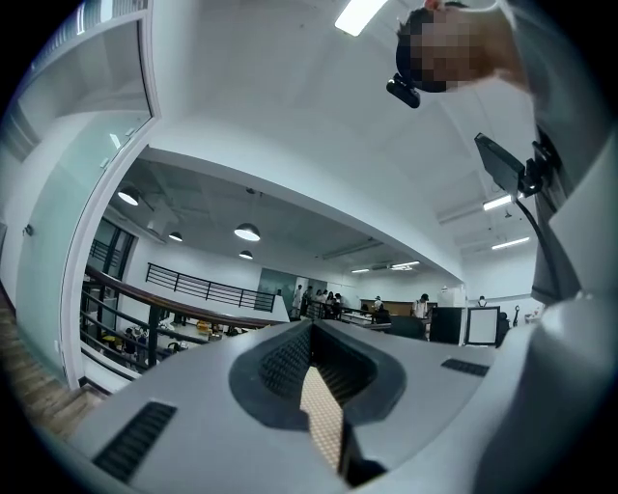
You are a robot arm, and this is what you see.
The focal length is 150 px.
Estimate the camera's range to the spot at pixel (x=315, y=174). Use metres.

1.520

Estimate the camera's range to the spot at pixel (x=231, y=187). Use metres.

3.621

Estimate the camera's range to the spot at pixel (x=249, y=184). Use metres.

1.280

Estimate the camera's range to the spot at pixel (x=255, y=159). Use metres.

1.234

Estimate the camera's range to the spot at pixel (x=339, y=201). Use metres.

1.568

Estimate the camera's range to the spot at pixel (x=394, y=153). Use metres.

2.195

